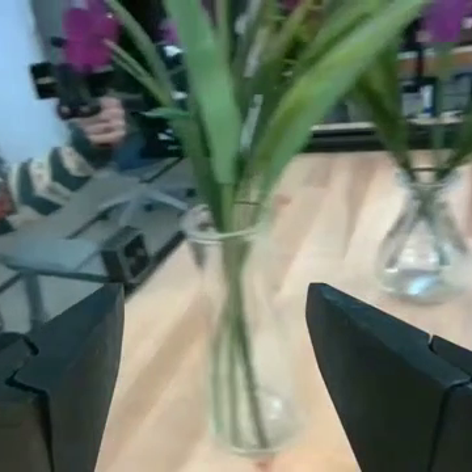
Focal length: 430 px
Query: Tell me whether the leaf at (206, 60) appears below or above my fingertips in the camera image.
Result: Above.
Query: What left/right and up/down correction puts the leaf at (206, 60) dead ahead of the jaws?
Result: Left by 2mm / up by 60mm.
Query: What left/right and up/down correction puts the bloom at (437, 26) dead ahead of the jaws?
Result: Right by 65mm / up by 69mm.
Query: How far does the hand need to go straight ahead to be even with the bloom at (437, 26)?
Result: 46mm.
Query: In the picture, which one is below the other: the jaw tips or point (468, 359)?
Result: Point (468, 359).
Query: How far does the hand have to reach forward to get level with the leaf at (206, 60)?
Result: 97mm.
